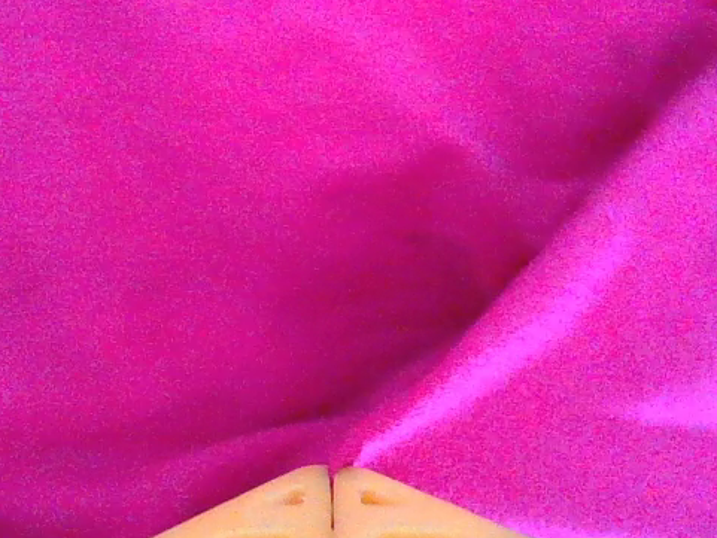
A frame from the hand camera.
Estimate the distance between the camera and the spot at (404,143). A rough figure will do. -> 135 millimetres
Estimate the distance between the camera and the spot at (556,198). A rough figure will do. -> 150 millimetres
Estimate the distance between the camera and the spot at (58,394). A rough figure will do. -> 125 millimetres
Estimate the distance between the camera and the spot at (310,491). A rough figure will do. -> 80 millimetres
Estimate the distance between the camera and the spot at (576,54). A rough figure will do. -> 150 millimetres
Estimate the distance between the camera and the spot at (364,207). A rough figure will do. -> 139 millimetres
Under 300 millimetres from the camera, the spot at (30,434)? Write 1 for yes and 0 for no. -> 1
How far is the spot at (576,54) located from the spot at (58,394)? A rough figure will do. -> 148 millimetres
